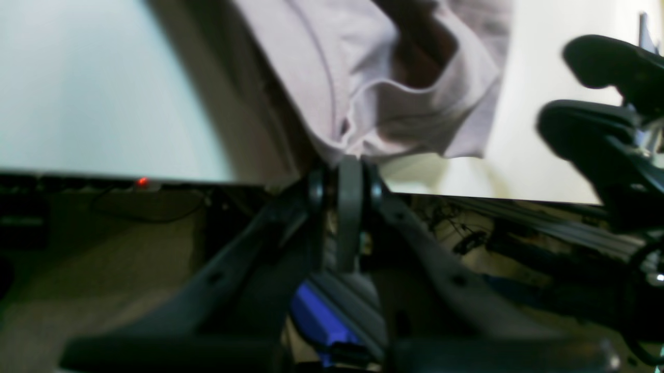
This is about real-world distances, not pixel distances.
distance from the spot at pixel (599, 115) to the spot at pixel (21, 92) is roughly 26.8 centimeters
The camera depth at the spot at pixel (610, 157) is 15.3 centimeters.
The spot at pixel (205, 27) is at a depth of 13.4 centimeters.
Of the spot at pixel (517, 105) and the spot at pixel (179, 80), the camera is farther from the spot at pixel (517, 105).
